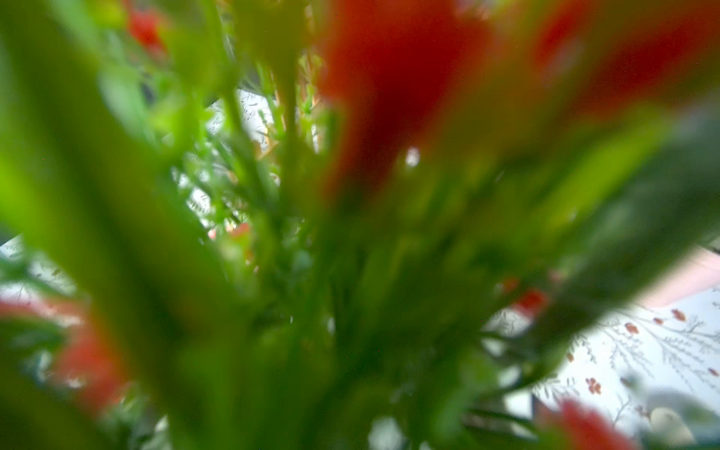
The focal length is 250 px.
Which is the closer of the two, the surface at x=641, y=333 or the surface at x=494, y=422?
The surface at x=494, y=422, it seems.

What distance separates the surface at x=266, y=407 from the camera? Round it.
The depth is 3 in.

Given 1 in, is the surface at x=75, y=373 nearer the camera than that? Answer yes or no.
No

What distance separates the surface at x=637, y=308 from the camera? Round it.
Somewhere near 14 in.

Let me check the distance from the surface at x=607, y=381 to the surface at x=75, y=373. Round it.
Somewhere around 19 in.

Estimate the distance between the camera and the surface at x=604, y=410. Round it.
It's 11 in away.

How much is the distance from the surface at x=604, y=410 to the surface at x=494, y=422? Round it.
~15 in

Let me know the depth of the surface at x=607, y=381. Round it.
It's roughly 12 in from the lens.

